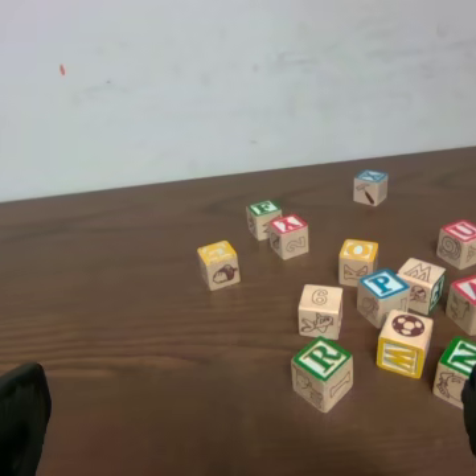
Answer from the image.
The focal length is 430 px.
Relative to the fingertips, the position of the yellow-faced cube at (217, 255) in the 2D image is higher.
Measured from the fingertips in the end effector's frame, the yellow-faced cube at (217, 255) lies 3.1 cm to the left, 11.2 cm down and 27.0 cm forward.
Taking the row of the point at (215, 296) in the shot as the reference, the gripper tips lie below it.
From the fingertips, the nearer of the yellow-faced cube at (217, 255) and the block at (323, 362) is the block.
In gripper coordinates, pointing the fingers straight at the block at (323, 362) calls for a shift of 4.6 cm to the right and 11.8 cm down.
